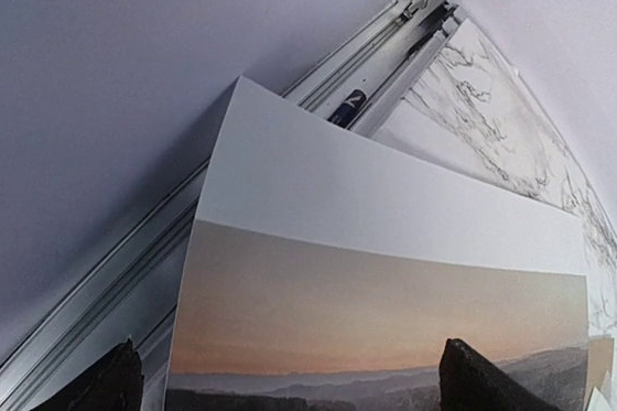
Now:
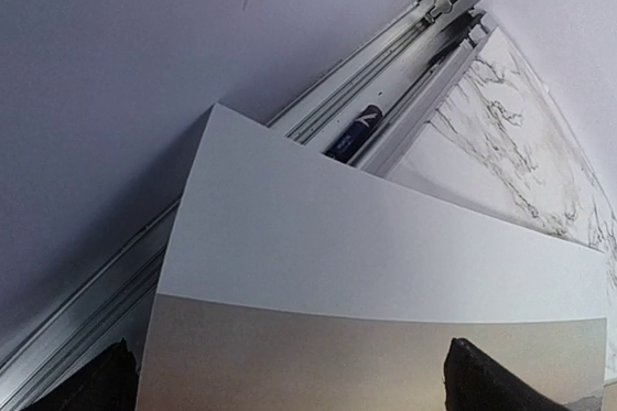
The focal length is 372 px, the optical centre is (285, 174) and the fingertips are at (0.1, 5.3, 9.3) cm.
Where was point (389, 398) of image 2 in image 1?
[383, 322]
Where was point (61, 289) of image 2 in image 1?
[88, 258]
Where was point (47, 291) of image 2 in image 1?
[74, 263]
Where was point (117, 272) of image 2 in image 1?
[142, 237]
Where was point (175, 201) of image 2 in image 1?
[202, 164]
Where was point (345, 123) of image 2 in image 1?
[334, 106]
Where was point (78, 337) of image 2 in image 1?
[100, 305]
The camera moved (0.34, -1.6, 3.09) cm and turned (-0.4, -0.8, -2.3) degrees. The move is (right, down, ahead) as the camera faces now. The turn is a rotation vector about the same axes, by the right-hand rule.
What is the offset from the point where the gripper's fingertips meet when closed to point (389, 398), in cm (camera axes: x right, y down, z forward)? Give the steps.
Same point in image 1: (383, 322)
Lens distortion: too large to triangulate
Estimated depth ≈ 11.0 cm
Right of the camera ≈ 3.6 cm
Down from the camera ≈ 7.8 cm
Offset = (right, down, depth) - fingertips = (3.6, 7.8, 11.0) - (0.1, 5.3, 9.3) = (3.5, 2.5, 1.7) cm
Is that point where the fingertips would close? no
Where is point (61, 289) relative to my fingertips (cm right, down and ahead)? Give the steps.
Same point in image 1: (88, 258)
Lens distortion: too large to triangulate
Estimated depth ≈ 11.9 cm
Right of the camera ≈ -8.5 cm
Down from the camera ≈ 4.4 cm
Offset = (right, down, depth) - fingertips = (-8.5, 4.4, 11.9) - (0.1, 5.3, 9.3) = (-8.6, -0.9, 2.6) cm
Is that point where the fingertips would close? no
